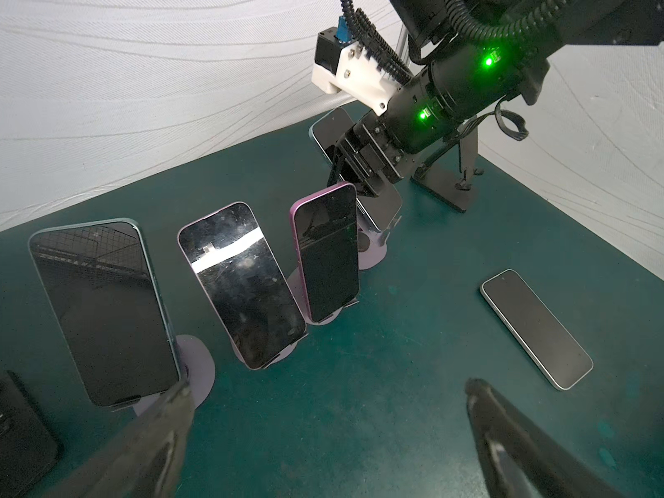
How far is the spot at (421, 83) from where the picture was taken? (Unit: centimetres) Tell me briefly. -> Estimated at 22.7 centimeters.
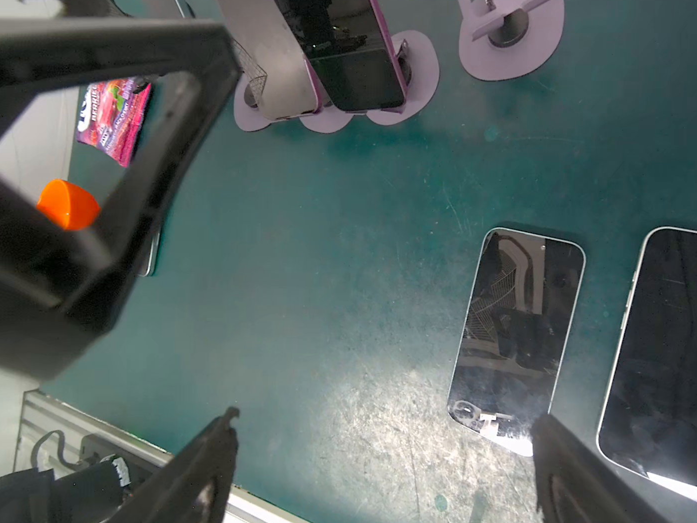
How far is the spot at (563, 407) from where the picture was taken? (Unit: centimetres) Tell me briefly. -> Estimated at 23.0 centimeters.
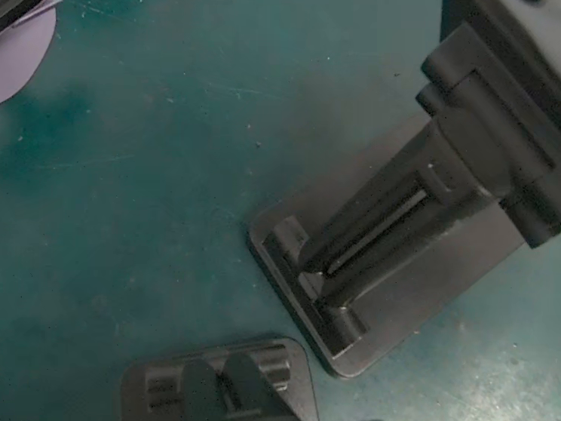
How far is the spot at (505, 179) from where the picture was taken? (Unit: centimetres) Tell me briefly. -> Estimated at 12.7 centimeters.
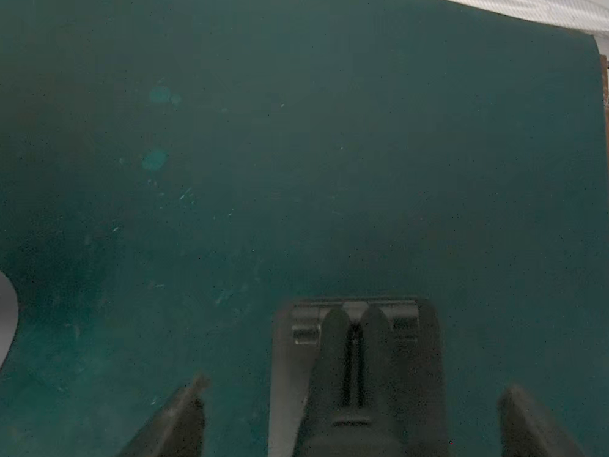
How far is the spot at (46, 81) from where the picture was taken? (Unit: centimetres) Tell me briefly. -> Estimated at 28.0 centimeters.
